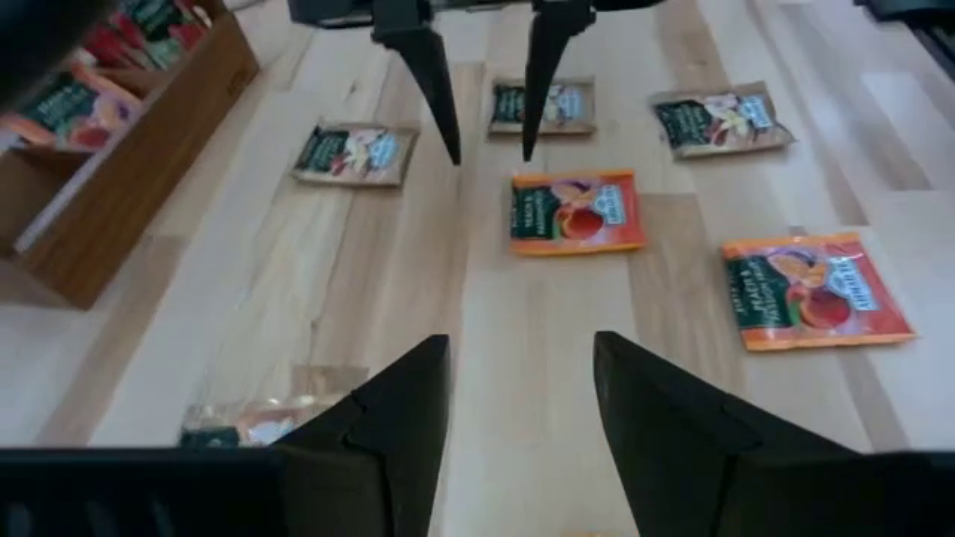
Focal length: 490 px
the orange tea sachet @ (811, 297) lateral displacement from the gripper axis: right: 152 millimetres
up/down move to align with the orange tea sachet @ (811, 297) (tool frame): down: 37 millimetres
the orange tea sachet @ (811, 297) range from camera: 236 millimetres
